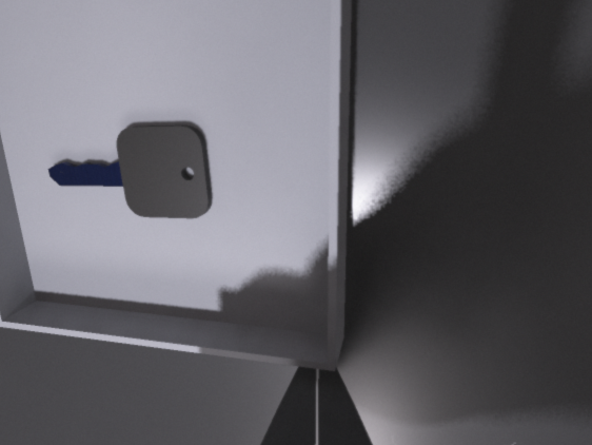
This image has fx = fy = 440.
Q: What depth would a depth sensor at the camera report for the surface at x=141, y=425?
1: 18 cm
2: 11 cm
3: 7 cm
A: 1
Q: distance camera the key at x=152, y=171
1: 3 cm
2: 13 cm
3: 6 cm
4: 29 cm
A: 2
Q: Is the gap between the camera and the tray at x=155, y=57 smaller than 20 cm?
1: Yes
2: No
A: 1
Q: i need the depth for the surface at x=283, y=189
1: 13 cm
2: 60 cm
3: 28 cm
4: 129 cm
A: 1
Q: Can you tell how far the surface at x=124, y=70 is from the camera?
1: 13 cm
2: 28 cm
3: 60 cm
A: 1
